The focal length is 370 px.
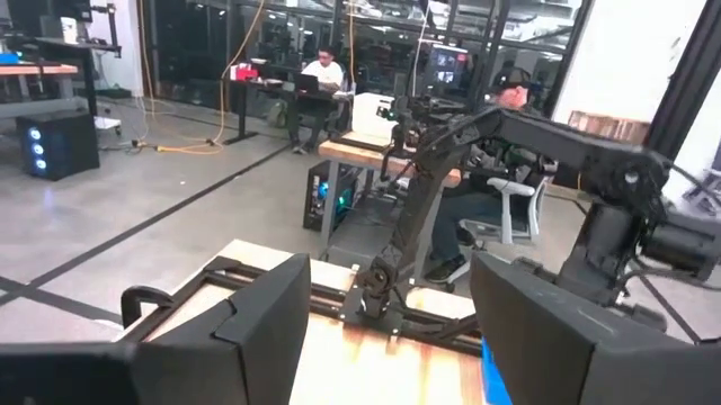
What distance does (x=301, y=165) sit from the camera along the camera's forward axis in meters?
4.337

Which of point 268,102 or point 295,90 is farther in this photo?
point 268,102

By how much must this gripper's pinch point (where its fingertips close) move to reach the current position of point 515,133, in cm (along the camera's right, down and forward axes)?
(19.6, -11.8, 38.3)

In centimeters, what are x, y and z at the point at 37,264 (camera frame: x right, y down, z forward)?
(-184.2, 33.3, 204.3)

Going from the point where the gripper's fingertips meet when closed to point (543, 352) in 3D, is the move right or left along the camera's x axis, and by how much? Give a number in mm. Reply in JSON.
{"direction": "right", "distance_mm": 26}

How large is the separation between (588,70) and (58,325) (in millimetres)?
4681

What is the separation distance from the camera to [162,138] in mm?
4285

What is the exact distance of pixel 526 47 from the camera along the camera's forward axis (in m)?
3.832

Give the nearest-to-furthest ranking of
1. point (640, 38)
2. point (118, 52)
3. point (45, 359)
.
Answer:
point (45, 359), point (640, 38), point (118, 52)

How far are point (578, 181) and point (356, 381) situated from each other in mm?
473

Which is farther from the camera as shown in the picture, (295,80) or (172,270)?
(295,80)

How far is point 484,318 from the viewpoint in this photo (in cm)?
9.6

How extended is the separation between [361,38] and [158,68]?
8.991ft

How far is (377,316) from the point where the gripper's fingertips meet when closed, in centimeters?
67.3

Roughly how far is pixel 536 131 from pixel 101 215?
301.5 cm

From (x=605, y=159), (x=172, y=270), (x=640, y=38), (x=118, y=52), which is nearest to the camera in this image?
(x=605, y=159)

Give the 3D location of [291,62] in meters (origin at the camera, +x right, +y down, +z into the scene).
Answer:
(-0.910, -1.829, 4.616)

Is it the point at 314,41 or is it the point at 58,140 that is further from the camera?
the point at 314,41

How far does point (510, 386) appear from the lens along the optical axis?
3.32 inches

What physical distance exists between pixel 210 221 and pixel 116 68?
3138 millimetres

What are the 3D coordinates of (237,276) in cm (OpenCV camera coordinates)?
(-28.6, 15.9, 82.7)

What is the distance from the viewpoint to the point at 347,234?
8.135 ft

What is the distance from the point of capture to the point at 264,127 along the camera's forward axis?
17.115 feet

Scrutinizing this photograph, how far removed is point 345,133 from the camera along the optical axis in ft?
7.617

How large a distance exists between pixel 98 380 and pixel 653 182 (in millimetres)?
515

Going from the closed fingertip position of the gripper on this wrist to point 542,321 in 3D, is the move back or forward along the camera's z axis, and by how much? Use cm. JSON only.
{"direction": "back", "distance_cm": 3.8}

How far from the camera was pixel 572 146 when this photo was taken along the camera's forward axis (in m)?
0.451
